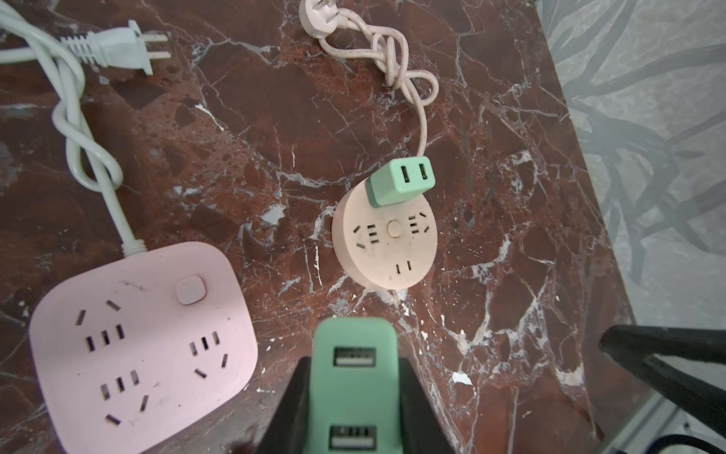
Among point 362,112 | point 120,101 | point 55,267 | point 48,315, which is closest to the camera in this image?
point 48,315

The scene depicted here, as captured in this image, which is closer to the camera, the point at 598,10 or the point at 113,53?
the point at 113,53

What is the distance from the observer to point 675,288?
0.458 meters

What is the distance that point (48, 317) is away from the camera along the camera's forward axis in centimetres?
13.9

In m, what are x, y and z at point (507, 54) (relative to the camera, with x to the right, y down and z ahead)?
(0.241, -0.271, 0.448)

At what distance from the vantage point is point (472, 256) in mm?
323

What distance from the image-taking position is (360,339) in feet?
0.267

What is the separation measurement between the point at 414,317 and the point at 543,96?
0.449 m

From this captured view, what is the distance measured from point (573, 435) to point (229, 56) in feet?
1.812

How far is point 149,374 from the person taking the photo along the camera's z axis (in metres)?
0.152

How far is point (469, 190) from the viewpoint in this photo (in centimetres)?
34.4

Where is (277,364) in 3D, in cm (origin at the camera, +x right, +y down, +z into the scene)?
(-6.6, 9.9, 20.9)

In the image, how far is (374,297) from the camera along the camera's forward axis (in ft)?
0.840

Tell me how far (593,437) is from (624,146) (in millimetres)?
448

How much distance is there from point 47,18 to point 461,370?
0.439 m

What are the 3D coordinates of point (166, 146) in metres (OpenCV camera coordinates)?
(-0.150, -0.057, 0.202)

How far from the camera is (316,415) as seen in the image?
73mm

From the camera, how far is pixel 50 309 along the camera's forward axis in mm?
140

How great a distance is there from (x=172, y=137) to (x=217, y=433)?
0.668 ft

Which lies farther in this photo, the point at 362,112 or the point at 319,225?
the point at 362,112

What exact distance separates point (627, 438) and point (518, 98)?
48.9cm

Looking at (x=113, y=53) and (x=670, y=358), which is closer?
(x=670, y=358)

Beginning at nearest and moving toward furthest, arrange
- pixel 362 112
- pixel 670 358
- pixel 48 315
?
1. pixel 670 358
2. pixel 48 315
3. pixel 362 112
